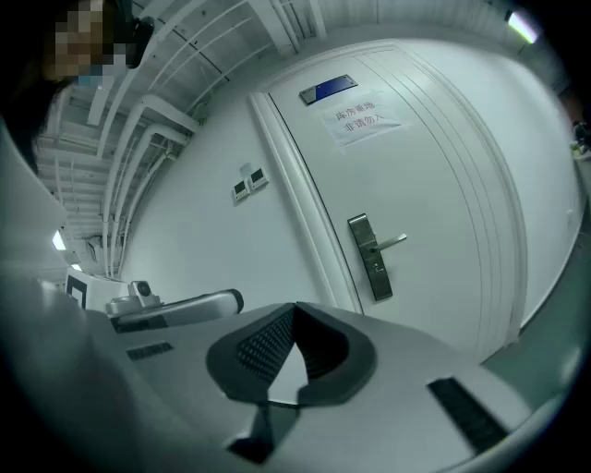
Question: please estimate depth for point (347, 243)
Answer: 49.9 cm from the camera.

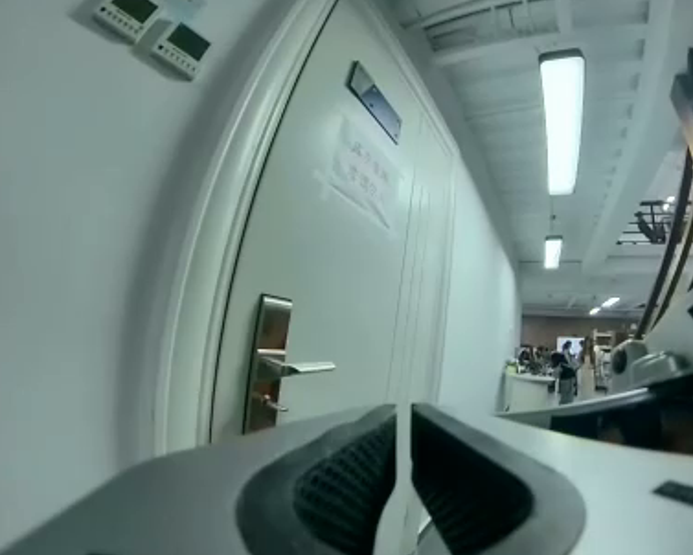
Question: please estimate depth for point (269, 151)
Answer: 51.1 cm from the camera.

